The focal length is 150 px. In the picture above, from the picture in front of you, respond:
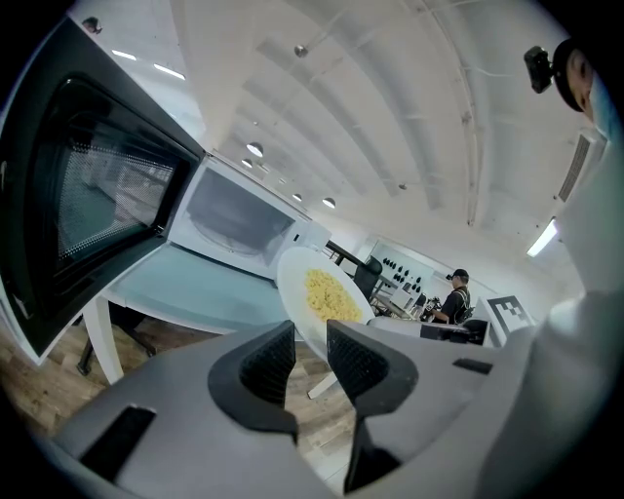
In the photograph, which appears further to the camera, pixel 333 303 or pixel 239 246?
pixel 239 246

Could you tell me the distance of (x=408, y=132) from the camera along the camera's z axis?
6.848 ft

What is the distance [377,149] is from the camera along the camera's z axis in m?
3.059

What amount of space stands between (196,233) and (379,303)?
2304 millimetres

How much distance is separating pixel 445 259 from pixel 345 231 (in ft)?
11.735

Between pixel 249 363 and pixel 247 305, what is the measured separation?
28.3 centimetres

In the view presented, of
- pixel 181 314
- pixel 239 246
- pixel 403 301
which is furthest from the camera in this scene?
pixel 403 301

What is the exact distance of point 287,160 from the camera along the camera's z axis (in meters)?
4.872

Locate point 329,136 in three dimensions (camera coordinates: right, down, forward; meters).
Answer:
(0.495, -3.055, 3.391)

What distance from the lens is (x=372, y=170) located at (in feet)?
12.624

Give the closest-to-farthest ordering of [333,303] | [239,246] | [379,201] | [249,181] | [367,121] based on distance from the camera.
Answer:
[333,303], [249,181], [239,246], [367,121], [379,201]

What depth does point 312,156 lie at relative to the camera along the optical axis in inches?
176.71

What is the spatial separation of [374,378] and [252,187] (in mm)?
408

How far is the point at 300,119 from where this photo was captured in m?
3.111

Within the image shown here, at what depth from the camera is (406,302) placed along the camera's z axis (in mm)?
1951

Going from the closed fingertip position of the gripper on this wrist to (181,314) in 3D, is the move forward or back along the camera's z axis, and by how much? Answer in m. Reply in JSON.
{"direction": "forward", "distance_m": 0.076}

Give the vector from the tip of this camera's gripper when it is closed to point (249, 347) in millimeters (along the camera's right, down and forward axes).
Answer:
(-42, 1, -39)

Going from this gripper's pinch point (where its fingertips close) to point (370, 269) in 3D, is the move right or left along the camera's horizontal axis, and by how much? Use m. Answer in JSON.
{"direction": "right", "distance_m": 0.730}

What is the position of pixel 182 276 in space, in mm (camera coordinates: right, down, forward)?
(-274, 56, 256)

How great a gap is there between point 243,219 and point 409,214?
5.177 metres

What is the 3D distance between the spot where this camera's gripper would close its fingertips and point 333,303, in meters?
0.050

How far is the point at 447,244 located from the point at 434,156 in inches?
94.30

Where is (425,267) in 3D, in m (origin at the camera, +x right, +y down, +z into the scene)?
(4.031, 0.614, 4.404)

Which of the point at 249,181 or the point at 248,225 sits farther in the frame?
the point at 248,225

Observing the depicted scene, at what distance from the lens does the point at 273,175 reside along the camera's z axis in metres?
5.504

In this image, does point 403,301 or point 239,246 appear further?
point 403,301

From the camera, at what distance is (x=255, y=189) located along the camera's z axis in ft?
1.147
